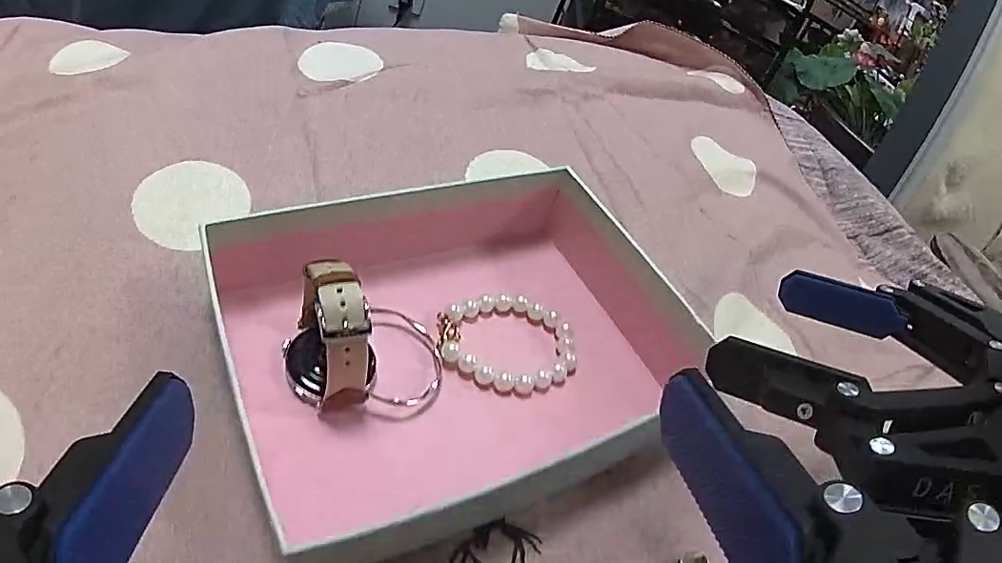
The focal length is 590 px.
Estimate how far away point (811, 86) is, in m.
1.913
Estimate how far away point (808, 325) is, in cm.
31.6
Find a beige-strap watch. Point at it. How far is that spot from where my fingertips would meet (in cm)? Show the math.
Where the fingertips would meet: at (422, 359), depth ≈ 13.1 cm
Beige-strap watch: at (337, 307), depth ≈ 21.1 cm
Ahead = object depth − fingertip depth = 21.1 − 13.1 = 8.0 cm
Right of the fingertips ≈ -3.1 cm
Down from the fingertips ≈ 0.2 cm
Total distance = √(ahead² + right² + down²) = √(8.0² + (-3.1)² + 0.2²) = 8.6 cm
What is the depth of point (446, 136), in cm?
40.4
